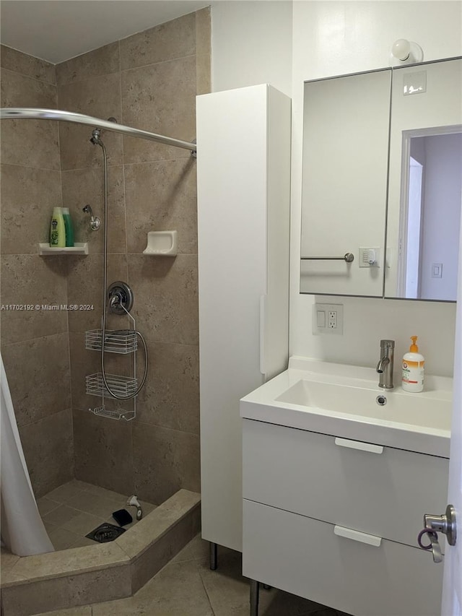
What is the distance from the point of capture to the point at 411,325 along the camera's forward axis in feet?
5.88

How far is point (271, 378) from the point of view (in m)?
1.92

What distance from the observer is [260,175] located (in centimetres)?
176

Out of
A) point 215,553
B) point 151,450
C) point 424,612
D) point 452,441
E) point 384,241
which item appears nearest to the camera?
point 452,441

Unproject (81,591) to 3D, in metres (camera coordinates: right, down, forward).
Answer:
(-0.58, 1.10, 1.87)

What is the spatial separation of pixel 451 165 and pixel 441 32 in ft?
1.50

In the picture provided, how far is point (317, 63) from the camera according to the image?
186 centimetres

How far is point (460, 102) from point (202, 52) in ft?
3.77

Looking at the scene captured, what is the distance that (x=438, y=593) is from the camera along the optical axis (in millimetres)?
1393

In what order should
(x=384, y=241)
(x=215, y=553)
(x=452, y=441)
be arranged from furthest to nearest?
1. (x=215, y=553)
2. (x=384, y=241)
3. (x=452, y=441)

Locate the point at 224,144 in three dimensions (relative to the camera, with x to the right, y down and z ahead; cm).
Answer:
(-3, -62, 182)

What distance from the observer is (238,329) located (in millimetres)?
1892

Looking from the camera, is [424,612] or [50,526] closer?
[424,612]

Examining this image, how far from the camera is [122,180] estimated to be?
2469 mm

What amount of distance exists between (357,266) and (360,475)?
0.74 metres

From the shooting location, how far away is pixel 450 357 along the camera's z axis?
1.73 meters

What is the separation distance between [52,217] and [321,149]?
1.52 metres

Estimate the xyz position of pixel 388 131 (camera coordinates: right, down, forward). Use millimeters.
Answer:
(553, -620, 1692)

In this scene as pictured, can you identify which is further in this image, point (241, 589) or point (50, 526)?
point (50, 526)

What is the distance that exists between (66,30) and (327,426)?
2120mm

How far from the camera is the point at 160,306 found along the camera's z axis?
2432 millimetres

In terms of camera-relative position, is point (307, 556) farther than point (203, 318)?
No

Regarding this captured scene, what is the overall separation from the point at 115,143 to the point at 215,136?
850 millimetres
